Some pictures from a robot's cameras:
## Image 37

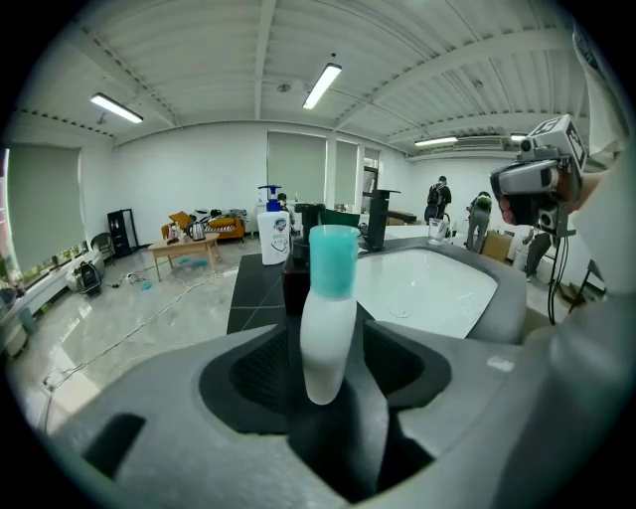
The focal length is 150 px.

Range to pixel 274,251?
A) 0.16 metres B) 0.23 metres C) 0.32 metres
C
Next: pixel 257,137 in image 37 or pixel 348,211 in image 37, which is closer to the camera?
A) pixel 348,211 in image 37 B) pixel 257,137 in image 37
B
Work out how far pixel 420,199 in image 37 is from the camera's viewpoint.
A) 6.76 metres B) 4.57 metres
B
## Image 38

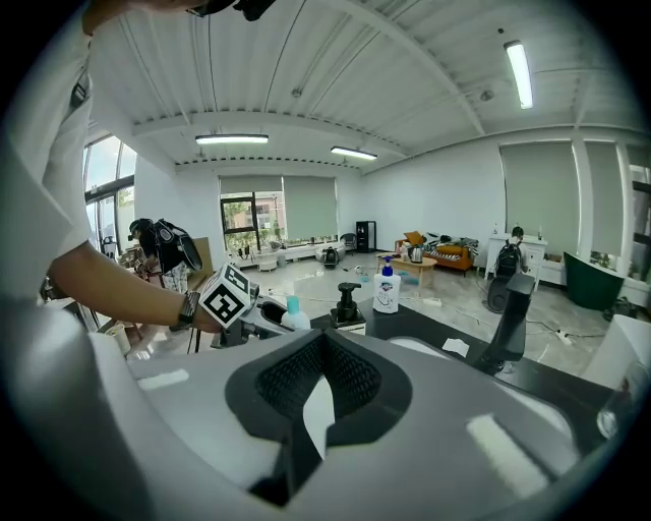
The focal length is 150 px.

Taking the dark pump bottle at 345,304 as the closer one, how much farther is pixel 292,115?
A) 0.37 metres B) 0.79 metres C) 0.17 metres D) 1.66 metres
D
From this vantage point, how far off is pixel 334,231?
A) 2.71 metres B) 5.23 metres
B
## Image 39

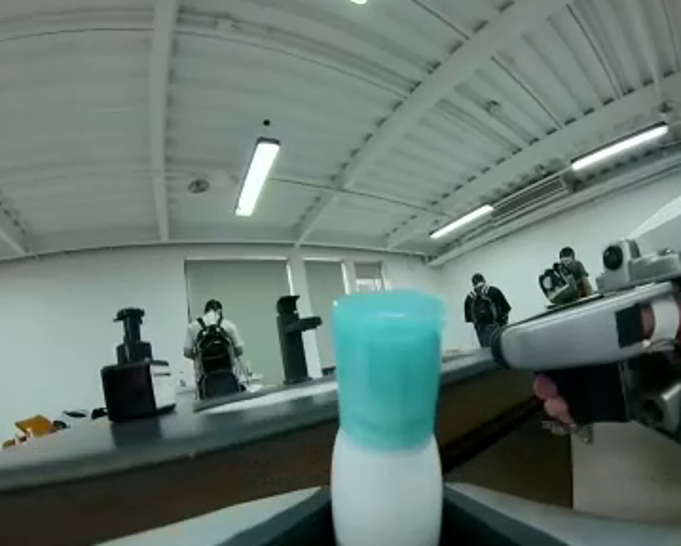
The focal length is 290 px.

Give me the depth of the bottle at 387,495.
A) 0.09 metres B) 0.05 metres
B
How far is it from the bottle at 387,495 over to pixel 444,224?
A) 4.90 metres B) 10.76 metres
A
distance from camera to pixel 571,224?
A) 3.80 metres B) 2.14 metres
A
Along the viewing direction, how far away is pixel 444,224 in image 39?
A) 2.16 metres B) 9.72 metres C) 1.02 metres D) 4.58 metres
D
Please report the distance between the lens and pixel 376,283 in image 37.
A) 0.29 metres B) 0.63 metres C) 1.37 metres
A
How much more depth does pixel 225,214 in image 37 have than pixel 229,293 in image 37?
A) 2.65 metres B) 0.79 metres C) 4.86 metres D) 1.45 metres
D
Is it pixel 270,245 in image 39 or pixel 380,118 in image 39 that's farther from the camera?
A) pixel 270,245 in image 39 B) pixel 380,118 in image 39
A
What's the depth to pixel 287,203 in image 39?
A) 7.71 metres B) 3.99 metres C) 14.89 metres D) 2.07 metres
B
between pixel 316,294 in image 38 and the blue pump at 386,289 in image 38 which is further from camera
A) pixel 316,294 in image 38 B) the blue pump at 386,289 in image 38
A
